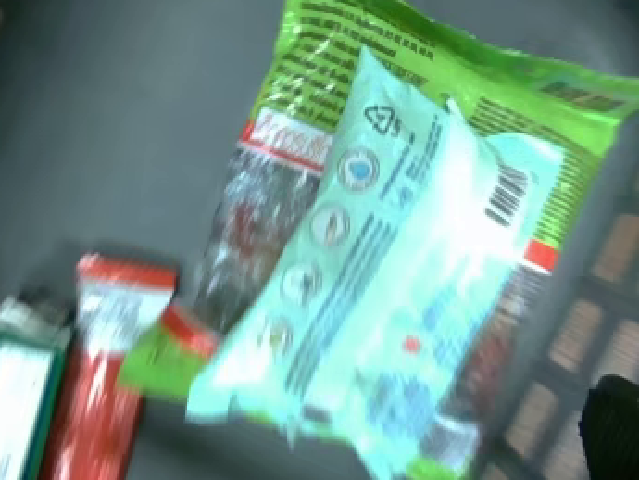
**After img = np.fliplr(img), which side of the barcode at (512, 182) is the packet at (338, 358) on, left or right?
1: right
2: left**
1: right

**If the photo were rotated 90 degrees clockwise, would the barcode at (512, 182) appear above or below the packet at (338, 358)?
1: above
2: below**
2: below

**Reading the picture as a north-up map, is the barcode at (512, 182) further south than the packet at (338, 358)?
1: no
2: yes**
1: no

